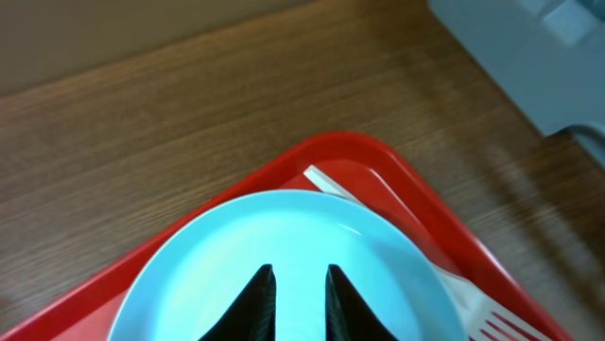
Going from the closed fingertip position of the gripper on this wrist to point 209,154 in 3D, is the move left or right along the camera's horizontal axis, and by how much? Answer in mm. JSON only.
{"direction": "left", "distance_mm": 68}

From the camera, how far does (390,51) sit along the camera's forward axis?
0.266 m

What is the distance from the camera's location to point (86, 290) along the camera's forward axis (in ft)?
0.561

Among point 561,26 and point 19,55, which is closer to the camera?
point 561,26

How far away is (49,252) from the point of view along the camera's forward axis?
19.8 centimetres

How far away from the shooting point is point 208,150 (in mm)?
228

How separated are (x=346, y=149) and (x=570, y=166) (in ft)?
0.541

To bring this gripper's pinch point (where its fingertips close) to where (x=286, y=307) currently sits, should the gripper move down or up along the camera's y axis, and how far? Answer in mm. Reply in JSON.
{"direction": "down", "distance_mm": 46}

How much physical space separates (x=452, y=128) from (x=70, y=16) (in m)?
0.299

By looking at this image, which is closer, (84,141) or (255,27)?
(84,141)

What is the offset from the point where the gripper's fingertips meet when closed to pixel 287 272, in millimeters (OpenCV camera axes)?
(-8, 28, 92)

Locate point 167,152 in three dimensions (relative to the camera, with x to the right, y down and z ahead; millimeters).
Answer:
(-101, -14, 228)

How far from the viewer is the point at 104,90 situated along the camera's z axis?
25.1cm

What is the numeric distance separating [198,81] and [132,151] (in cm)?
7.6

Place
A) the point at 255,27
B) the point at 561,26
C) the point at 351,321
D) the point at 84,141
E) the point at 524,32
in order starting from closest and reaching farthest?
the point at 351,321
the point at 561,26
the point at 524,32
the point at 84,141
the point at 255,27

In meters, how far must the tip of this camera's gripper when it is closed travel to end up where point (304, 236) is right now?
0.100

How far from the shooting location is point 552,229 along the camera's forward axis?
0.663 ft

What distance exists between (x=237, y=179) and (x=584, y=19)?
236mm

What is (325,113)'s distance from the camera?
0.240 meters

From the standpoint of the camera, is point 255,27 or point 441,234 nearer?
point 441,234

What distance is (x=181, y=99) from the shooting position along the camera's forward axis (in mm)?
247

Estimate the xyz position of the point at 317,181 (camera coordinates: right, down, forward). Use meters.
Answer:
(0.009, 0.007, 0.210)

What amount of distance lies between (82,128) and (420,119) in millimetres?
263

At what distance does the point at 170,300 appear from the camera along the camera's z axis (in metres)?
0.178

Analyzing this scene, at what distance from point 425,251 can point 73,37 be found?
30.1 centimetres

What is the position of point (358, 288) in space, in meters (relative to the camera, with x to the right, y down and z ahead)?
(0.033, 0.070, 0.183)

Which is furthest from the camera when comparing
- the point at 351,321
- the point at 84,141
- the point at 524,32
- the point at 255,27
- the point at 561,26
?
the point at 255,27
